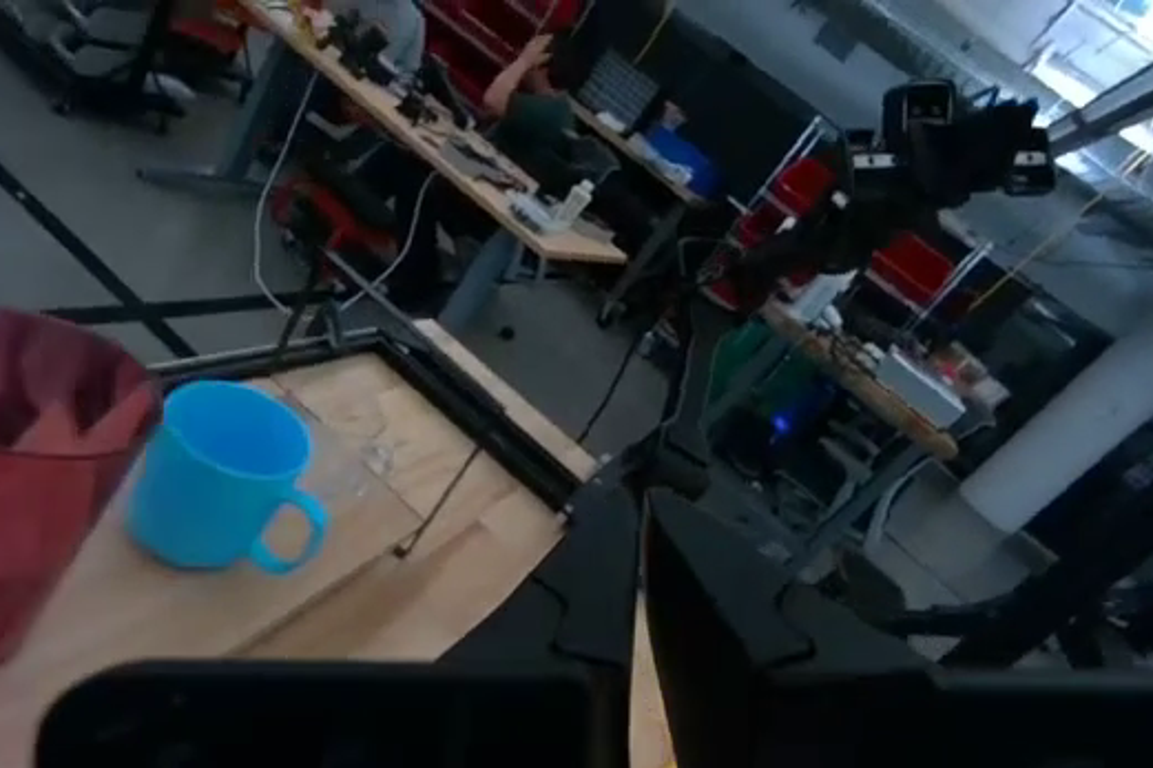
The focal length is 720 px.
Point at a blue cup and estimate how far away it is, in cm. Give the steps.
Position in the image: (257, 457)
Opposite edges: (225, 565), (234, 384)
Size in pixels = sqrt((234 - 225)^2 + (565 - 384)^2) = 181 px
True size ≈ 11.6 cm
Depth = focal length * true size / size in pixels = 720 * 11.6 / 181 = 46.1 cm
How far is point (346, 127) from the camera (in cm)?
334.7
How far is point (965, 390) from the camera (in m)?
3.142
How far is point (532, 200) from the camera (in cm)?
275.1
